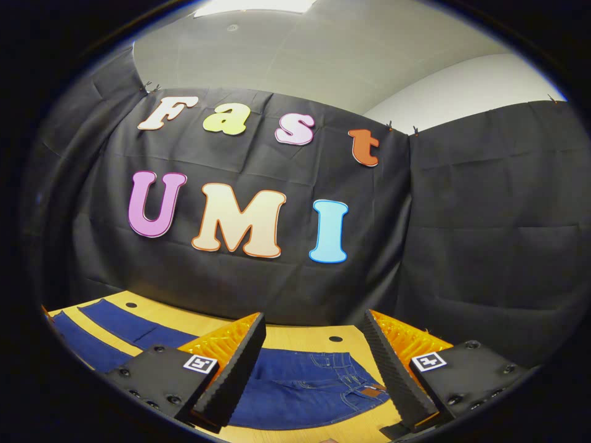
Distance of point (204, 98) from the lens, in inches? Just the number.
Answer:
26.6
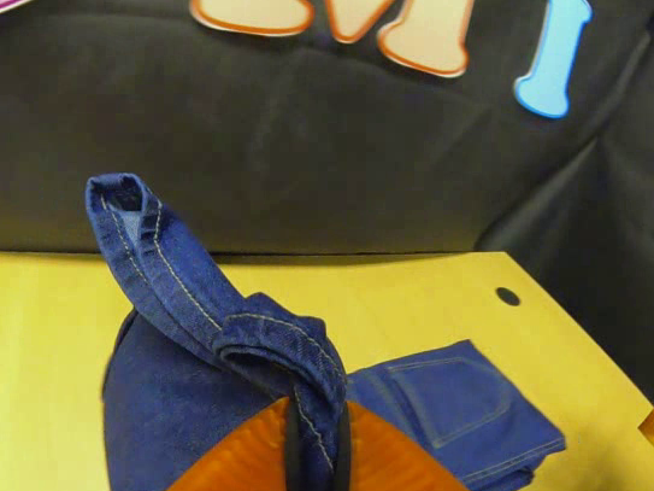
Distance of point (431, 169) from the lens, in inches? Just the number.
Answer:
21.4
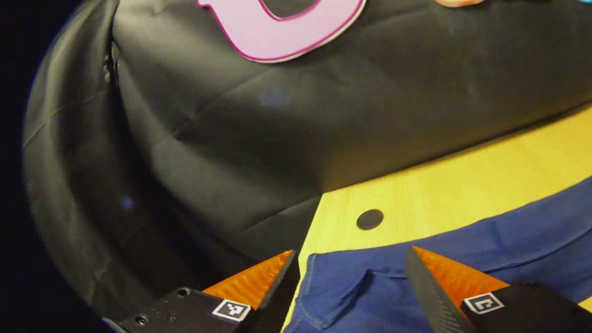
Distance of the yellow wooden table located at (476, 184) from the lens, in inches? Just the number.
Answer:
12.0
